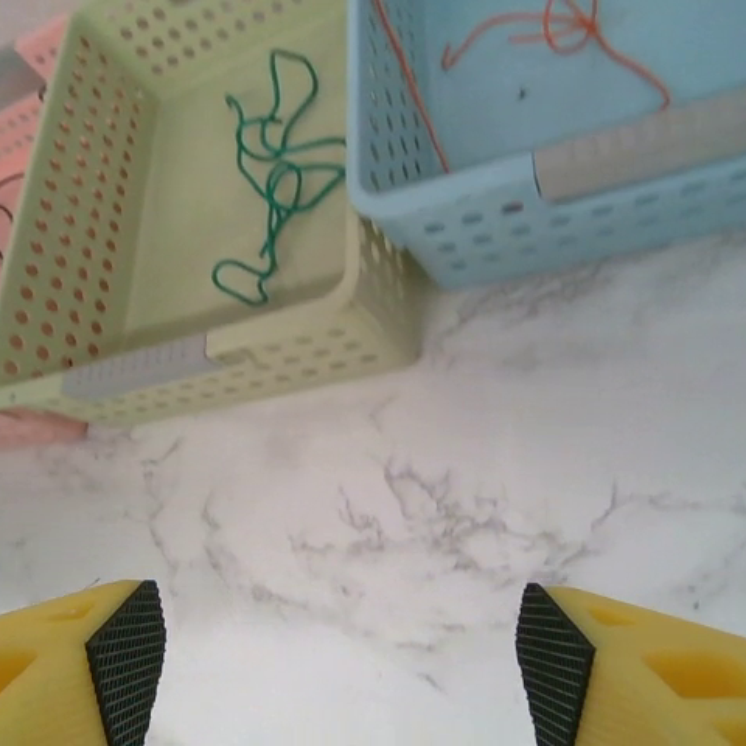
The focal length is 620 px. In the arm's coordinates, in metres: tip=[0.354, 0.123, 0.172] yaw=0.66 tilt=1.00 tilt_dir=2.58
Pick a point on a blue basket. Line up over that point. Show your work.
Blue basket: pixel (477, 224)
Going straight down, the gripper lands at: (548, 650)
Offset right in the image ≈ 0.007 m, after correcting for the viewing angle (in raw pixels, the point is left of the landing spot)
Offset up in the image ≈ 0.140 m
Image right, in the arm's axes = (cos(yaw), sin(yaw)) = (cos(0.66), sin(0.66)) = (0.790, 0.613)
Image up, in the arm's axes = (-sin(yaw), cos(yaw)) = (-0.613, 0.790)
Move = offset right × image right + offset up × image up = 0.007 × (0.790, 0.613) + 0.140 × (-0.613, 0.790) = (-0.080, 0.115) m
Target = tip + move = (0.354, 0.123) + (-0.080, 0.115) = (0.274, 0.238) m
Length of the move = √((-0.080)² + 0.115²) = 0.140 m
Lined up to begin with (within 0.02 m)? 0.140 ≥ 0.02, so no
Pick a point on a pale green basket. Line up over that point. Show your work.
Pale green basket: pixel (114, 330)
Going straight down, the gripper lands at: (548, 650)
Offset right in the image ≈ -0.231 m
Offset up in the image ≈ 0.183 m
Image right, in the arm's axes = (cos(yaw), sin(yaw)) = (cos(0.66), sin(0.66)) = (0.790, 0.613)
Image up, in the arm's axes = (-sin(yaw), cos(yaw)) = (-0.613, 0.790)
Move = offset right × image right + offset up × image up = -0.231 × (0.790, 0.613) + 0.183 × (-0.613, 0.790) = (-0.295, 0.003) m
Target = tip + move = (0.354, 0.123) + (-0.295, 0.003) = (0.059, 0.126) m
Length of the move = √((-0.295)² + 0.003²) = 0.295 m
Lined up to begin with (within 0.02 m)? 0.295 ≥ 0.02, so no
